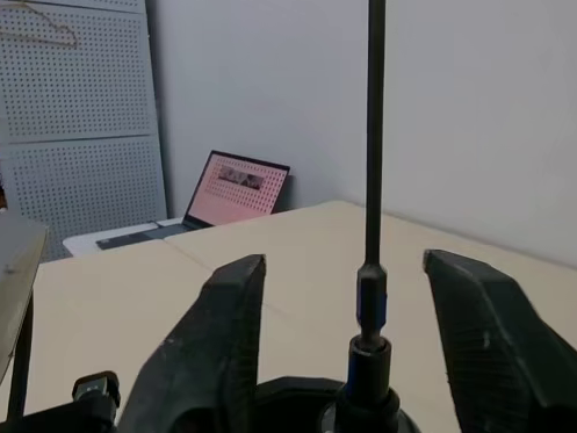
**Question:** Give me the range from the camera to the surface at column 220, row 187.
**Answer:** 118.6 centimeters

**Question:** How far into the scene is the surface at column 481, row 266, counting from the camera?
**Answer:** 8.5 centimeters

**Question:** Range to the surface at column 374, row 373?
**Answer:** 10.3 centimeters

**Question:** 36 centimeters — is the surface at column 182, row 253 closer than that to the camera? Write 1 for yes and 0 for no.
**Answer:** 0

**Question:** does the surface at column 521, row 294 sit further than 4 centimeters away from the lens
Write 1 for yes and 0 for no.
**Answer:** 1

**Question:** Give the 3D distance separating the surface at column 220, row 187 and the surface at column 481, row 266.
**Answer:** 112.5 centimeters

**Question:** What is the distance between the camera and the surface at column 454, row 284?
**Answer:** 8.5 centimeters

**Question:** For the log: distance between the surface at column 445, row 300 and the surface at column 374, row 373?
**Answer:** 2.7 centimeters

